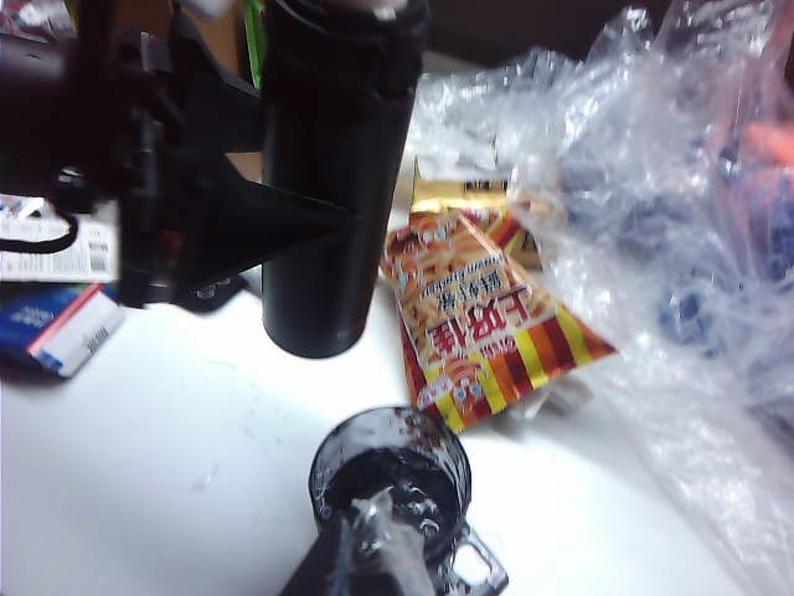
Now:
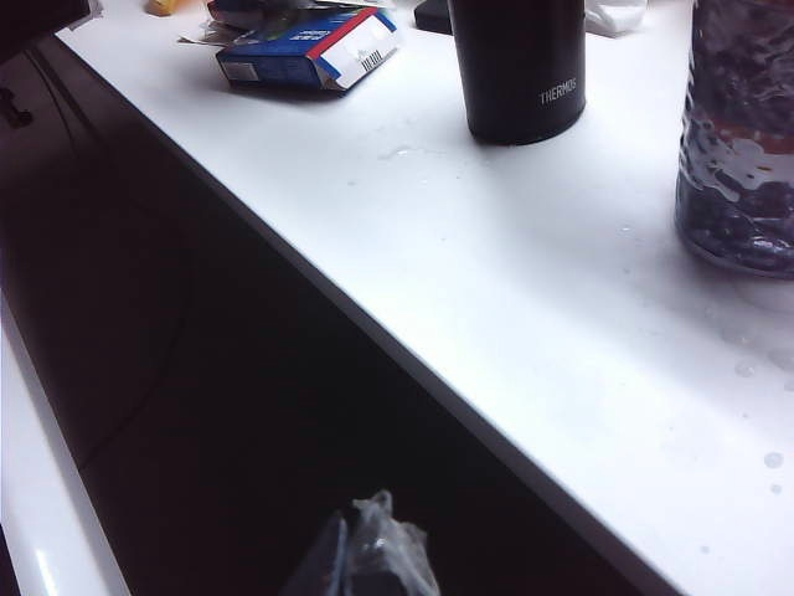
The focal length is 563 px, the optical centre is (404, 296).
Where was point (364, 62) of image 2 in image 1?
[89, 344]
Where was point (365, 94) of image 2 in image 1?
[88, 380]
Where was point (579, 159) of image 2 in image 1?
[266, 485]
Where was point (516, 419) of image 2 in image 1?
out of view
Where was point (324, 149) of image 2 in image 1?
[43, 456]
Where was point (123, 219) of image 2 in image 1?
out of view
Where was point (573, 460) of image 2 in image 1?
out of view
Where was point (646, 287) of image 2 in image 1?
out of view
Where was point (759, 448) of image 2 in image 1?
out of view
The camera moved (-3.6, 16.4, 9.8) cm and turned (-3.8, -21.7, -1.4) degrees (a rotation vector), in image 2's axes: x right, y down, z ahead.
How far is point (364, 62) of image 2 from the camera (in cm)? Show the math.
In image 1: (89, 344)
Lens distortion: small
Corrected for the turn = (89, 344) rotated by (3.8, 21.7, 1.4) degrees = (330, 298)
Shift in y = 298 - 62 = 236 px
Pixels from centre = 298 - 296 = 2 px
Depth = (focal length × move down - pixels from centre × move ahead) / shift = (563 × 16.4 - 2 × 9.8) / 236 = (9233.2 - 19.6) / 236 = 9213.6 / 236 = 39.0 cm
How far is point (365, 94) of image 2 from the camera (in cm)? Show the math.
In image 1: (88, 380)
Lens distortion: small
Corrected for the turn = (88, 380) rotated by (3.8, 21.7, 1.4) degrees = (329, 330)
Shift in y = 330 - 94 = 236 px
Pixels from centre = 330 - 296 = 34 px
Depth = (focal length × move down - pixels from centre × move ahead) / shift = (563 × 16.4 - 34 × 9.8) / 236 = (9233.2 - 333.2) / 236 = 8900 / 236 = 37.7 cm
